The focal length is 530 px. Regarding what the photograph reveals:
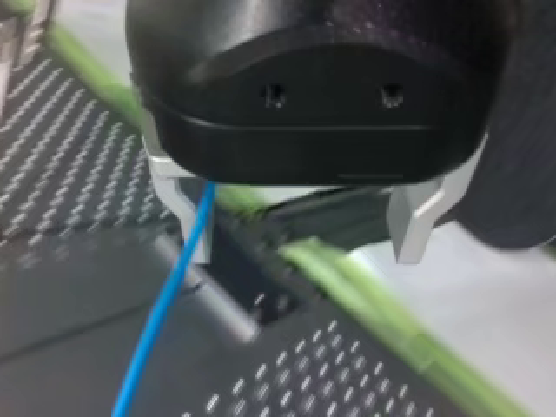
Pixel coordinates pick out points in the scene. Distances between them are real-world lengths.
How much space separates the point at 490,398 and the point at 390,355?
7.9cm

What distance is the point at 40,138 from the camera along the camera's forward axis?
0.398 meters

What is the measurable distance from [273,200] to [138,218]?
0.145m

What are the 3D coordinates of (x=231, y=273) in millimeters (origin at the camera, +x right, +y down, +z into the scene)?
(-31, 44, 355)

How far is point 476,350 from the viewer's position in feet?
1.363

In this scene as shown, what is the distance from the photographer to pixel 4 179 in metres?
0.339

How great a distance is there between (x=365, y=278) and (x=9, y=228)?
0.260 metres

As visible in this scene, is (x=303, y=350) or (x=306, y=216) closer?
(x=303, y=350)

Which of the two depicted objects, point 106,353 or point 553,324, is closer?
point 106,353

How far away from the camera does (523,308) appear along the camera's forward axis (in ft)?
1.694

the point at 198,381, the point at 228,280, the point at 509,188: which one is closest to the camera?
the point at 198,381

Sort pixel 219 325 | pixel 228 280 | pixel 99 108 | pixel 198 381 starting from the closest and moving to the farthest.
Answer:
pixel 198 381, pixel 219 325, pixel 228 280, pixel 99 108

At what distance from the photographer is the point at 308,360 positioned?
0.319 m

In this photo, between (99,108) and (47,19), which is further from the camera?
(99,108)

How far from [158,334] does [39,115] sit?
0.240m

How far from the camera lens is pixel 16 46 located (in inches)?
9.31

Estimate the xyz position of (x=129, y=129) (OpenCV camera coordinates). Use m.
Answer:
(-0.133, -0.071, 0.473)

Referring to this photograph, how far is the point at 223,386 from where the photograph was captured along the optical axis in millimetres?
274

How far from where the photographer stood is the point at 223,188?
1.497 ft

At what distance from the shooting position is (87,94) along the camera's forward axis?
0.496m

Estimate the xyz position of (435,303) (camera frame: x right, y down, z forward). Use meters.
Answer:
(0.133, 0.080, 0.450)

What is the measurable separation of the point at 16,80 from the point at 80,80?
67 mm

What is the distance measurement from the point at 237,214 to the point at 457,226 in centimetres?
31.7
